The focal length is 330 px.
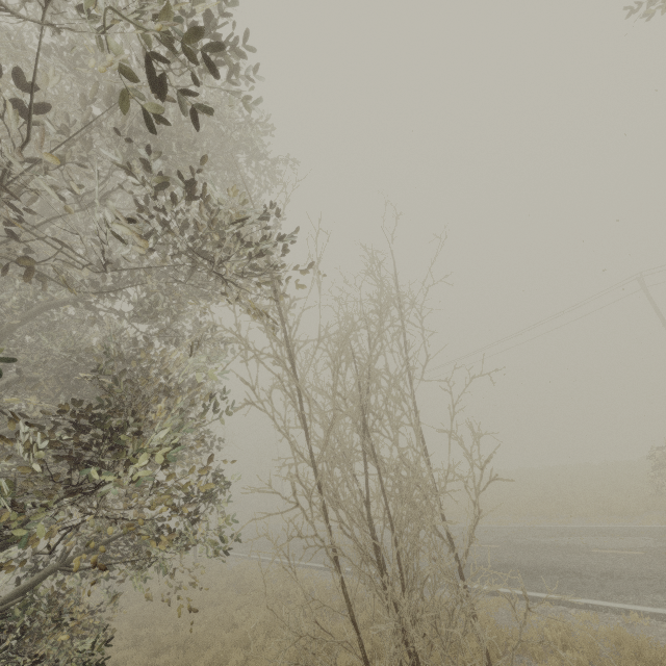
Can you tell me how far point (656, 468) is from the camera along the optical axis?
1655 cm

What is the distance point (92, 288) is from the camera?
7535 mm

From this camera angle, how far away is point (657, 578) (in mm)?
9656

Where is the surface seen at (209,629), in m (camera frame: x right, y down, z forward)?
(-4.67, 11.20, 12.60)

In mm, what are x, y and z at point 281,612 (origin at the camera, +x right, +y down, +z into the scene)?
(-1941, 10528, 12547)

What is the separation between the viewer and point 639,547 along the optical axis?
11.7 metres

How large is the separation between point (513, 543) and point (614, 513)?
6.50 meters

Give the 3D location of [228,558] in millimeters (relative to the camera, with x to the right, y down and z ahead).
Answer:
(-7322, 15772, 23312)

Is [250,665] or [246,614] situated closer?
[250,665]

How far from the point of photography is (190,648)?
11305 mm

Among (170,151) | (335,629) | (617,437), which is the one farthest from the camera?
(617,437)

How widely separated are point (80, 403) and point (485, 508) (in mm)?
24460

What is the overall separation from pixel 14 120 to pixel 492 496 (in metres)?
30.4

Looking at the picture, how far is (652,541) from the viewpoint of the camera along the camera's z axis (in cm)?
1198

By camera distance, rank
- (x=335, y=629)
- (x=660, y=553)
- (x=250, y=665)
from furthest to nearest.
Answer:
(x=660, y=553) → (x=335, y=629) → (x=250, y=665)

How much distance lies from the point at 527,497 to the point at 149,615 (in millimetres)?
22613

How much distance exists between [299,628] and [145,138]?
10.6m

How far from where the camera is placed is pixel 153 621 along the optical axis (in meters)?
14.0

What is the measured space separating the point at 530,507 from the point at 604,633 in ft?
45.6

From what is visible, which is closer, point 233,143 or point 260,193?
point 233,143

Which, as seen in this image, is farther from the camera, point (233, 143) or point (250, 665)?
point (250, 665)

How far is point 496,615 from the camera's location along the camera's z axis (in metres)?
9.90
